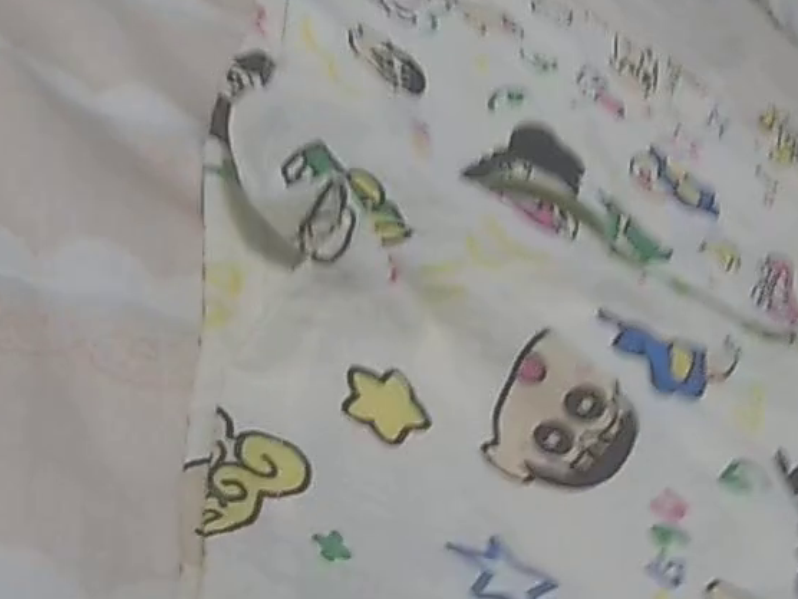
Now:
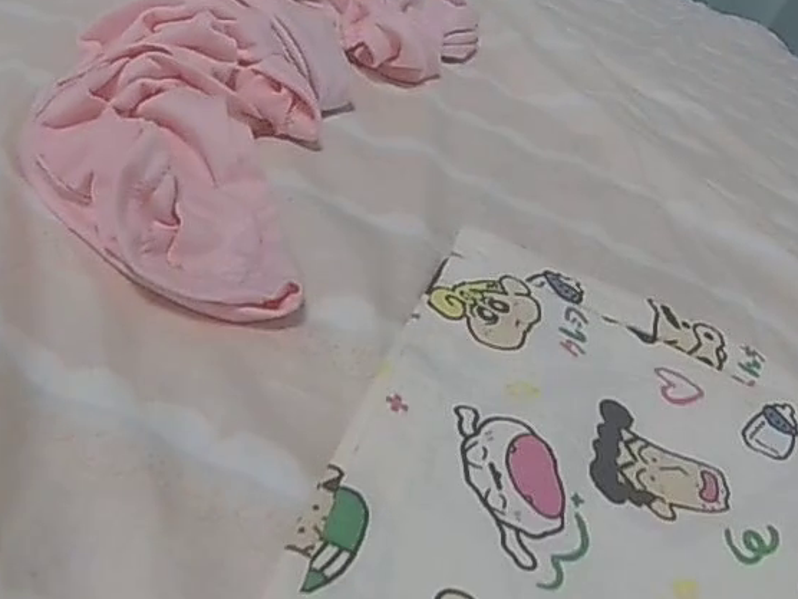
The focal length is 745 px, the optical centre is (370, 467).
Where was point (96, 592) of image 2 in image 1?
[78, 54]
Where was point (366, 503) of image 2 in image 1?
[277, 16]
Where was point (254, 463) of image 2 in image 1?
out of view
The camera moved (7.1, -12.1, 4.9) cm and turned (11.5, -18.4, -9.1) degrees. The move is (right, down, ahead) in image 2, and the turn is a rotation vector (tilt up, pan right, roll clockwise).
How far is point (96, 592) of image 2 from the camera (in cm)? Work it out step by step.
Same point in image 1: (78, 54)
Lens distortion: too large to triangulate
Depth ≈ 18.8 cm
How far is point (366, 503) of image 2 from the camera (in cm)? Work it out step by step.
Same point in image 1: (277, 16)
Lens distortion: too large to triangulate
Depth ≈ 21.9 cm
